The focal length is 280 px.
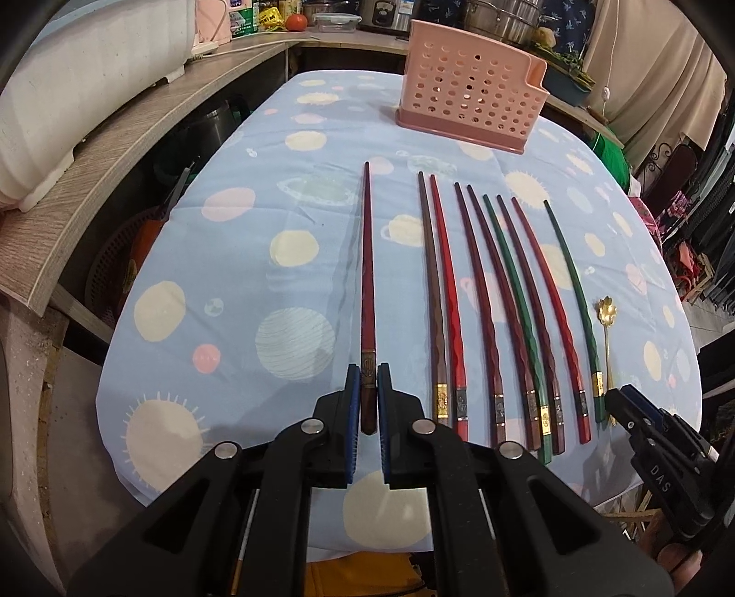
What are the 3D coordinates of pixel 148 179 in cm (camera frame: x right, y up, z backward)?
(-50.0, 26.9, -45.4)

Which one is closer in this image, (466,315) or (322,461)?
(322,461)

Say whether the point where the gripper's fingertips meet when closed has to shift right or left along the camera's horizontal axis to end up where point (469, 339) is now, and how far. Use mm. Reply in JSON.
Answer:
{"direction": "right", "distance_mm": 66}

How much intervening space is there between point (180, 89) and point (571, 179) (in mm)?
558

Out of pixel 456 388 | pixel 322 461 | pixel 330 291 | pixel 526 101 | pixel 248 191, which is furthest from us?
pixel 526 101

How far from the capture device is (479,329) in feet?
0.586

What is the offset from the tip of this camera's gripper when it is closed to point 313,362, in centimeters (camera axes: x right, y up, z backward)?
(-3.1, -0.2, -2.7)

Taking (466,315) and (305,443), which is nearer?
(305,443)

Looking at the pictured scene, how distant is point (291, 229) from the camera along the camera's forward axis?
0.204m

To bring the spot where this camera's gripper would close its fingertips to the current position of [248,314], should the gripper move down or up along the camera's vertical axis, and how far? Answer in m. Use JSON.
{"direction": "up", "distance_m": 0.024}

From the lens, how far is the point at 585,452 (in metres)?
0.136

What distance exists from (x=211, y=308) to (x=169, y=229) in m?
0.099

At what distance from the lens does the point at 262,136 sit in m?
0.270

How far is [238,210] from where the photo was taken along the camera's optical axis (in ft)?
0.687

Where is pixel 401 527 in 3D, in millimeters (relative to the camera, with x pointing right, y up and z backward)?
(18, -124, -114)

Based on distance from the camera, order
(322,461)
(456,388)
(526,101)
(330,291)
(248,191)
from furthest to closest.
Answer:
(526,101) → (248,191) → (330,291) → (456,388) → (322,461)

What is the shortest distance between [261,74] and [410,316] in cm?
72.1

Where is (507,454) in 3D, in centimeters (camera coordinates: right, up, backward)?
(3.5, -4.0, -5.8)

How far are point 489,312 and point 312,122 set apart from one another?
29.4 centimetres

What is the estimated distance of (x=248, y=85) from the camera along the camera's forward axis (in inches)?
19.71

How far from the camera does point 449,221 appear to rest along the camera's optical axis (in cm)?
22.6

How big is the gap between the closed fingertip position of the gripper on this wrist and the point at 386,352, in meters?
0.036

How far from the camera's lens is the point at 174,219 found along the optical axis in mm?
200

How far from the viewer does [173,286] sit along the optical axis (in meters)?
0.169

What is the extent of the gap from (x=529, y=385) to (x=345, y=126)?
0.324 meters

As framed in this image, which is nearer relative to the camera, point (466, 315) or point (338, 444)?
point (338, 444)

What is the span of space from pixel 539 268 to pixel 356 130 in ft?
0.816
